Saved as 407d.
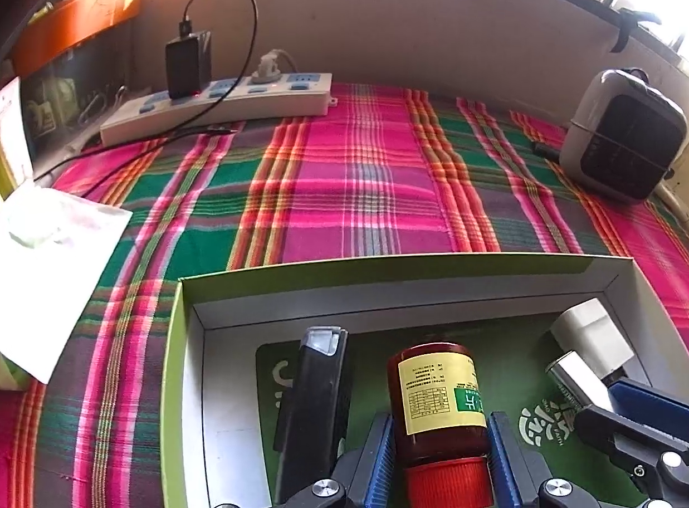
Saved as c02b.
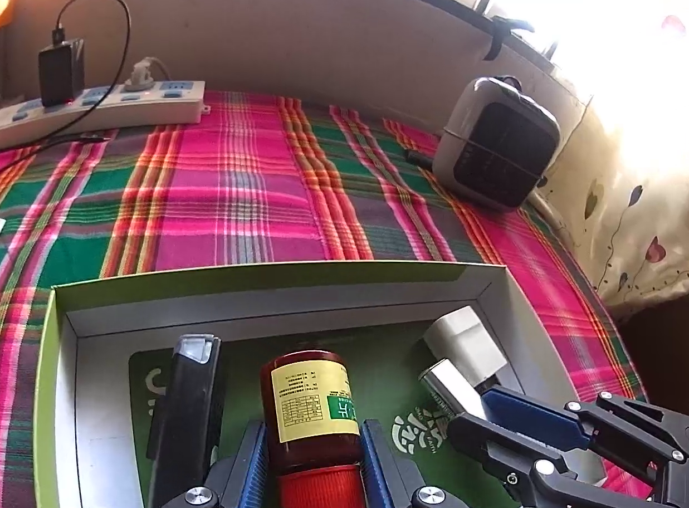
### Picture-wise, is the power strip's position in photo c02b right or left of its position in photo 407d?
Left

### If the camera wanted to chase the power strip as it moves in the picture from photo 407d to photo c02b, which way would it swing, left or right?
Left

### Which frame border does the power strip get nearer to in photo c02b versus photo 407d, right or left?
Left

